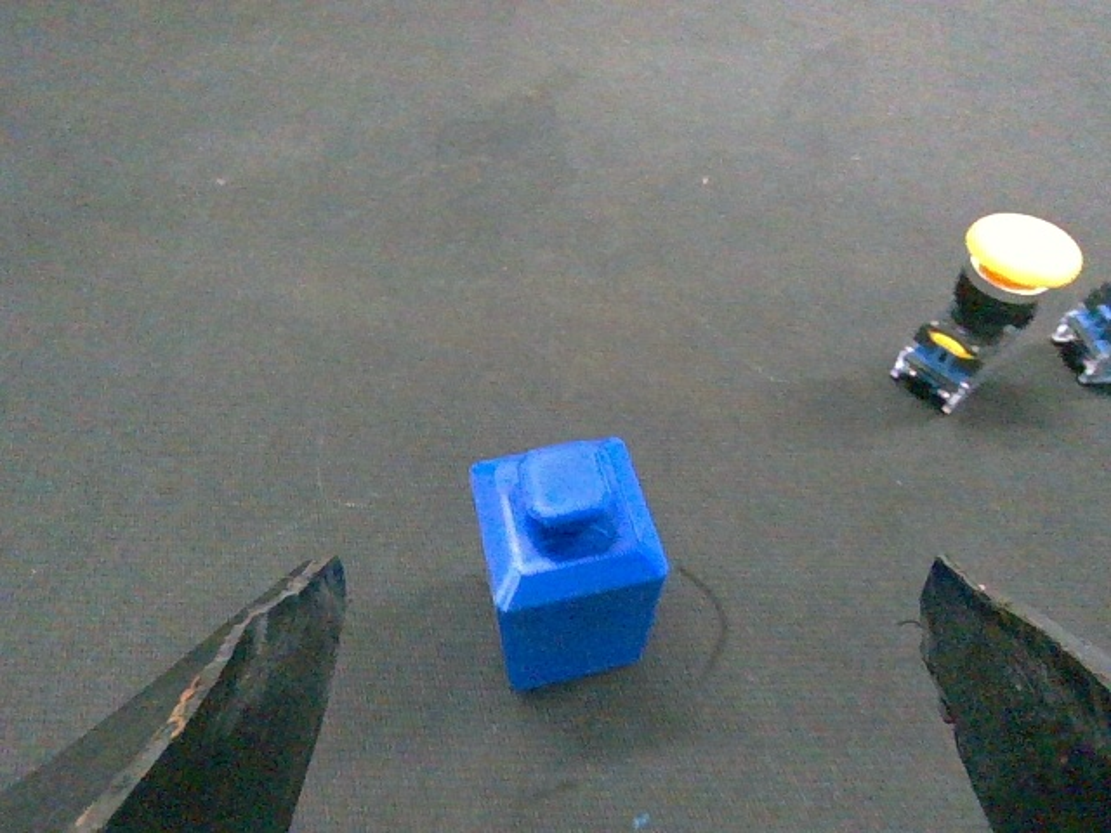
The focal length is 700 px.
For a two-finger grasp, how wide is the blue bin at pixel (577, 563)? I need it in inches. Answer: Approximately 2 in
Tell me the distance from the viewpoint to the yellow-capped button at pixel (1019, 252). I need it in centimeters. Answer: Approximately 26 cm
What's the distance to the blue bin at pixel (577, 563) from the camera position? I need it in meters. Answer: Approximately 0.18 m
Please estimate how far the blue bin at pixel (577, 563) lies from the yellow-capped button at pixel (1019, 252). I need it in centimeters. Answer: Approximately 21 cm
